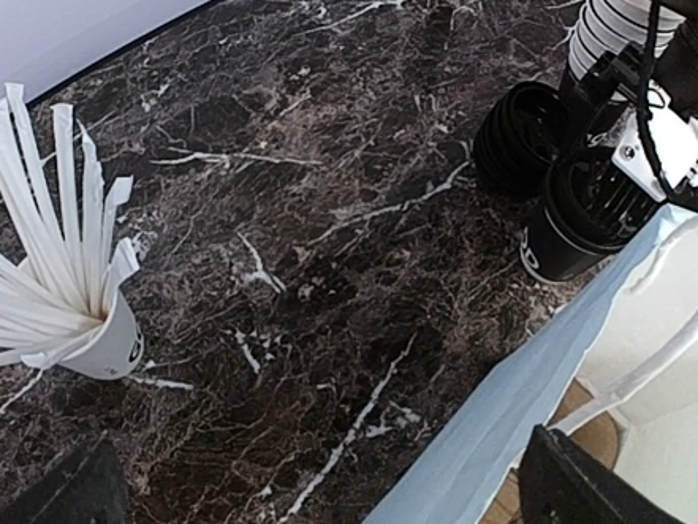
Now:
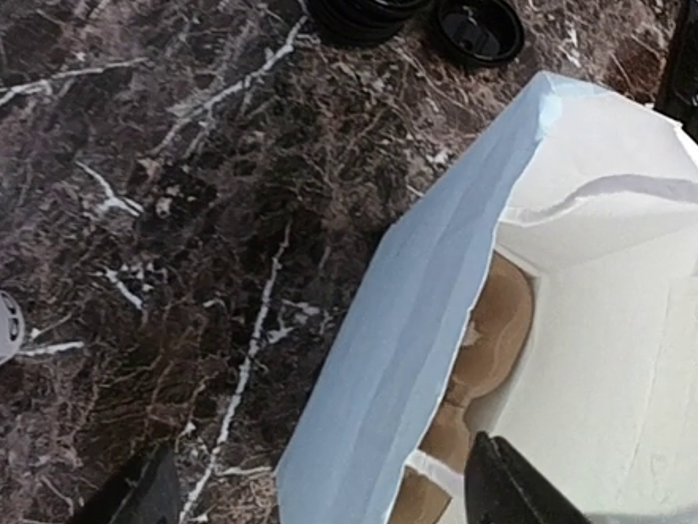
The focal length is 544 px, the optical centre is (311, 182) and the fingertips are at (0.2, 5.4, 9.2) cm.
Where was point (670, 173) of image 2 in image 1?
out of view
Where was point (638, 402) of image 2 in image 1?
out of view
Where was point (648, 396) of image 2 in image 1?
out of view
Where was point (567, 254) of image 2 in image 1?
[660, 401]
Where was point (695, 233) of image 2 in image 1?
out of view
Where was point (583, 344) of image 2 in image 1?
[659, 479]
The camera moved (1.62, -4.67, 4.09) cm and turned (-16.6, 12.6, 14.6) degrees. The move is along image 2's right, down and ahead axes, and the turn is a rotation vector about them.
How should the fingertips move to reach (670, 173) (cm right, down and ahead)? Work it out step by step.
Match in image 1: out of view, so can't triangulate
Estimated depth ≈ 18.1 cm
Right of the camera ≈ 14.1 cm
Down from the camera ≈ -0.4 cm
Offset = (right, down, depth) - fingertips = (14.1, -0.4, 18.1) - (0.2, 5.4, 9.2) = (13.9, -5.8, 8.9) cm
Between the fingers? no
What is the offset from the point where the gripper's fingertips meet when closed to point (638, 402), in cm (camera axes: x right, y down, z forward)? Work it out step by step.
Match in image 1: out of view, so can't triangulate
Estimated depth ≈ 19.5 cm
Right of the camera ≈ 14.4 cm
Down from the camera ≈ 9.6 cm
Offset = (right, down, depth) - fingertips = (14.4, 9.6, 19.5) - (0.2, 5.4, 9.2) = (14.2, 4.2, 10.3) cm
Between the fingers? no
